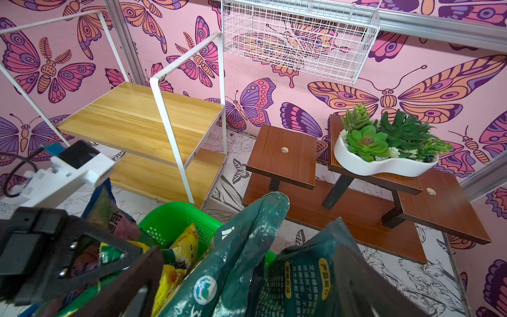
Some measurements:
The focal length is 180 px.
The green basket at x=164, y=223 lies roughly 36.0 cm from the fingertips.
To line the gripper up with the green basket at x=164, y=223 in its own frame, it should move 18.8 cm left and 21.2 cm down.
